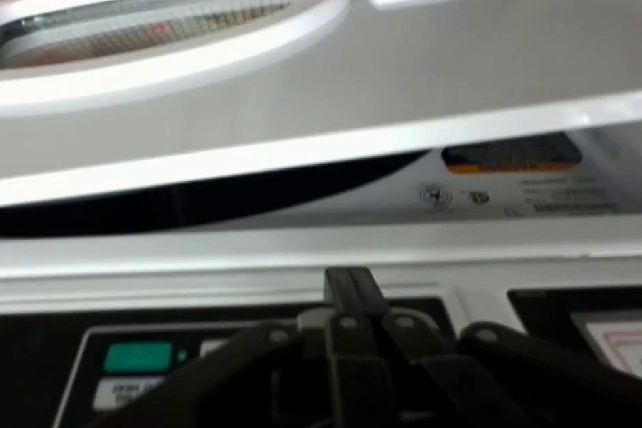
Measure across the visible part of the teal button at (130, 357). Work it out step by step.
Physical size ≈ 2.5 cm
Edge pixels: (105, 359), (173, 356)
Size in pixels = sqrt((173 - 105)^2 + (359 - 356)^2) = 68 px
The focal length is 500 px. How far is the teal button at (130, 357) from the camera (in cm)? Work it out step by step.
Distance from the camera = focal length * physical size / size in pixels = 500 * 2.5 / 68 = 18.4 cm
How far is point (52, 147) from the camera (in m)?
0.251
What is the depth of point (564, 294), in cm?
20.4
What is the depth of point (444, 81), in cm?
23.9
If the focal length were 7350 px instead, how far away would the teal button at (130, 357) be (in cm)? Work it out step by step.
Distance from the camera = focal length * physical size / size in pixels = 7350 * 2.5 / 68 = 270.2 cm
